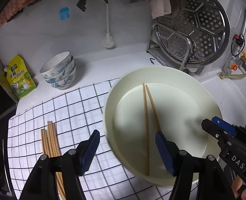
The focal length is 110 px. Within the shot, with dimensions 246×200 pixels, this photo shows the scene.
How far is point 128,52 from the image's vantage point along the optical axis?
17.33 inches

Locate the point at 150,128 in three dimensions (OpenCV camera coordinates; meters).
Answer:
(0.060, 0.062, 0.219)

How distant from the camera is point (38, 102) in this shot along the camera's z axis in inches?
11.40

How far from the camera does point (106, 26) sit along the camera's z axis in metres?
0.32

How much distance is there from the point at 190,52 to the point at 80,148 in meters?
0.36

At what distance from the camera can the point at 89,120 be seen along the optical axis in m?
0.26

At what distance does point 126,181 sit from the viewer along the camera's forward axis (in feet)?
0.56

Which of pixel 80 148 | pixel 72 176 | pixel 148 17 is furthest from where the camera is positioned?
pixel 148 17

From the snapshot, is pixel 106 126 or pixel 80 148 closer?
pixel 80 148

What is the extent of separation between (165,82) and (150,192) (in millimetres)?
299

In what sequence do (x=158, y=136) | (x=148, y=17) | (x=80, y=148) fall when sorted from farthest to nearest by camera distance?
(x=148, y=17) > (x=158, y=136) > (x=80, y=148)

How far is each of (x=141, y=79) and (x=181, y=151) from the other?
23.3cm

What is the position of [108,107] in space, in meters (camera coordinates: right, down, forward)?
(-0.028, 0.015, 0.205)

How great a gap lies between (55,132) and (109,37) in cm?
36.3

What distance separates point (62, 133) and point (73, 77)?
0.18 meters

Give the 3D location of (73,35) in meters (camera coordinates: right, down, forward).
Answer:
(-0.180, -0.234, 0.294)

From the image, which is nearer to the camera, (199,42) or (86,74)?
(199,42)

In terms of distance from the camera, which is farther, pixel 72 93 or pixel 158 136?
pixel 72 93

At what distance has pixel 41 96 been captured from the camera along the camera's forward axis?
306 mm

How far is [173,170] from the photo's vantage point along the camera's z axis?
0.06m

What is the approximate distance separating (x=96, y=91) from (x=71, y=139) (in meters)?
0.15

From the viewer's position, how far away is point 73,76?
302mm

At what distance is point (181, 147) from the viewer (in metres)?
0.19
